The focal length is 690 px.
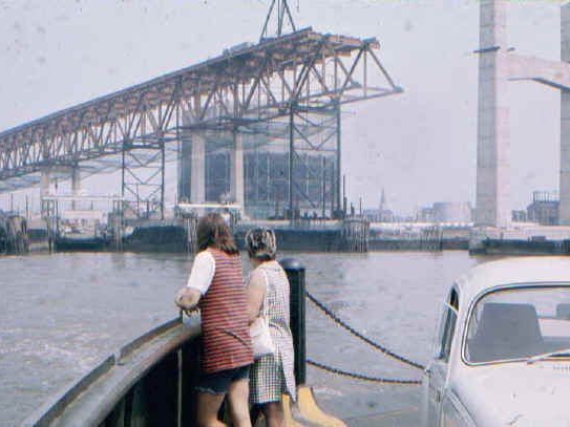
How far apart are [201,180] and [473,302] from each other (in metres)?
47.1

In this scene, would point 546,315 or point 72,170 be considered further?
point 72,170

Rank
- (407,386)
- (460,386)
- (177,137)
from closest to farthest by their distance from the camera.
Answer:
(460,386), (407,386), (177,137)

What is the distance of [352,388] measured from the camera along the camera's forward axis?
11338 millimetres

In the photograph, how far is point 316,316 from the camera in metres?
22.1

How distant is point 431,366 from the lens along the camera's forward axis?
4.28 meters

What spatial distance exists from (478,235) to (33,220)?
44585mm

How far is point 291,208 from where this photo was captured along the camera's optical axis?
1888 inches

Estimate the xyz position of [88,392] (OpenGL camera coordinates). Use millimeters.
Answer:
(-742, -679, -2599)

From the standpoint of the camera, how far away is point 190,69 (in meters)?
50.2

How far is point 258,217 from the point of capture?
63888 mm

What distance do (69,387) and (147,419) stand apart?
1081 mm

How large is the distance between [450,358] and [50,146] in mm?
65717

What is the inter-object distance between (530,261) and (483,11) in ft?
164

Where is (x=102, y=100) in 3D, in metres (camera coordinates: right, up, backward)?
(-15.29, 9.49, -57.56)

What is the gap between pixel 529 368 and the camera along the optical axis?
3379 mm

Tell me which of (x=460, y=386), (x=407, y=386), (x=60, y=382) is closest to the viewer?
(x=460, y=386)

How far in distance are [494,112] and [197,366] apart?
49.2 meters

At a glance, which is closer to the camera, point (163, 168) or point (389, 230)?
point (163, 168)

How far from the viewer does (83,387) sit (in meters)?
2.60

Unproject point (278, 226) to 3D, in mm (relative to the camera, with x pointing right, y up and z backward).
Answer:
(-504, -1005, -54998)

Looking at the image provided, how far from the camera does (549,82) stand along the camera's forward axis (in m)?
57.5

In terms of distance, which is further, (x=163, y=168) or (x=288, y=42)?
(x=163, y=168)
